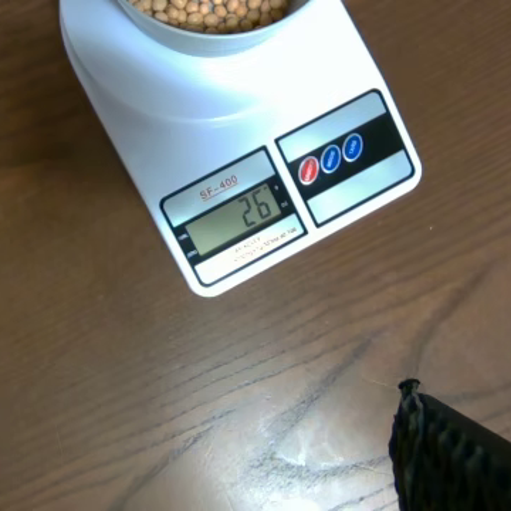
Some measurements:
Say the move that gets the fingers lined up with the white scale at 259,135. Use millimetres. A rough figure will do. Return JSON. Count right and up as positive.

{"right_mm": 35, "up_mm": 20}

